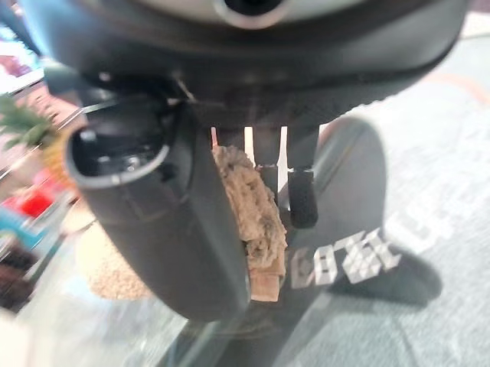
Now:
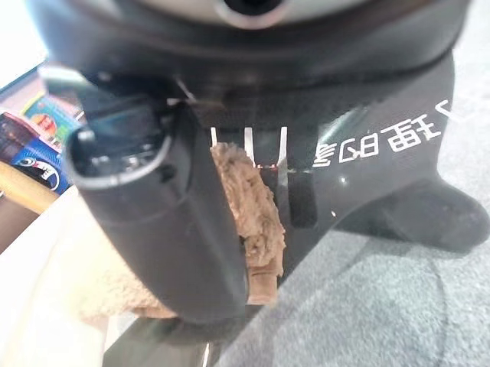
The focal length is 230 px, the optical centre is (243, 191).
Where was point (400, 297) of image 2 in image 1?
[372, 364]
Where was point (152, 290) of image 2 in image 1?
on the gripper
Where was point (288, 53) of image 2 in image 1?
on the gripper
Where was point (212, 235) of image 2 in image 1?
on the gripper
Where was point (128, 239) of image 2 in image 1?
on the gripper
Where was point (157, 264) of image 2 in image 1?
on the gripper
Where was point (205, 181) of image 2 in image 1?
on the gripper
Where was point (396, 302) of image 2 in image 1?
out of view
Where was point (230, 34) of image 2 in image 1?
on the gripper
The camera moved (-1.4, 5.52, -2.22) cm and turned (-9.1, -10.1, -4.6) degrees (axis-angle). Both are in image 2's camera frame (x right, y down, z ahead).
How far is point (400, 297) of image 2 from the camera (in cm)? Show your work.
In image 1: (372, 364)
Lens distortion: small
Without the rotation = (372, 364) rotated by (9.1, 10.1, 4.6) degrees = (400, 339)
Disparity in y = 339 - 297 = 42 px
Pixels from centre = 339 - 191 = 148 px
Depth = (focal length · move down - pixels from centre · move ahead) / disparity = (230 · 5.52 - 148 · (-2.22)) / 42 = (1269.6 - (-328.56)) / 42 = 1598.16 / 42 = 38.1 cm
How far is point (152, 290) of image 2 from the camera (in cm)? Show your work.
In image 1: it moves with the camera, so can't triangulate
Depth ≈ 7.0 cm
